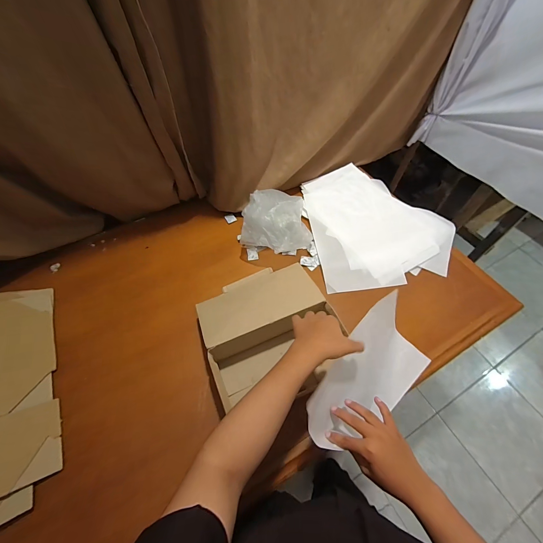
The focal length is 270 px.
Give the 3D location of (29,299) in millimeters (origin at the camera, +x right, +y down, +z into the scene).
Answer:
(-595, 69, 662)

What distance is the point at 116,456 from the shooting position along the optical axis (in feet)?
1.709

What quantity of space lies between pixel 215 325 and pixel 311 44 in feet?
2.164

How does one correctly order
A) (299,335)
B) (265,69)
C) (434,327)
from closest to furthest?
(299,335) → (265,69) → (434,327)

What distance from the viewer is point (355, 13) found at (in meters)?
0.608

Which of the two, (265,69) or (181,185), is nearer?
(265,69)

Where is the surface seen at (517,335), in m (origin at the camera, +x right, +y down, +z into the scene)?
(1.260, 0.326, 1.376)

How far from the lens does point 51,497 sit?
1.544ft

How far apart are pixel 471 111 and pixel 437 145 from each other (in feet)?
0.455

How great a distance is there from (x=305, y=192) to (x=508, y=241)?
5.337 ft

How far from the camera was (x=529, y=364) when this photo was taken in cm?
131.2

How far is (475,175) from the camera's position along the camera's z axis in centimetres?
98.4

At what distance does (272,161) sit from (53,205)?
1.949ft

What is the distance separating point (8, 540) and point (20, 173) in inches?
27.06

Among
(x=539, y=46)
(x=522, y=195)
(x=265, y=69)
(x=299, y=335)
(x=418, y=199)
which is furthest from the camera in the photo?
(x=418, y=199)

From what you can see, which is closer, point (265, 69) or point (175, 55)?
point (175, 55)

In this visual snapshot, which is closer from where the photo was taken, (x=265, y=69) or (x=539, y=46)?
(x=265, y=69)

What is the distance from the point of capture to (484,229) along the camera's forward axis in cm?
149.2

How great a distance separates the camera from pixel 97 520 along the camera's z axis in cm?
46.7

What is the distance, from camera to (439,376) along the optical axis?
1.281m

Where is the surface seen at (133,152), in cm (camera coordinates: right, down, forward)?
(-32.3, -27.8, 63.0)

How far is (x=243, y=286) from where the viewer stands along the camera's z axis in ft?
2.083

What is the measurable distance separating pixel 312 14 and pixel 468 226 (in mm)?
1445
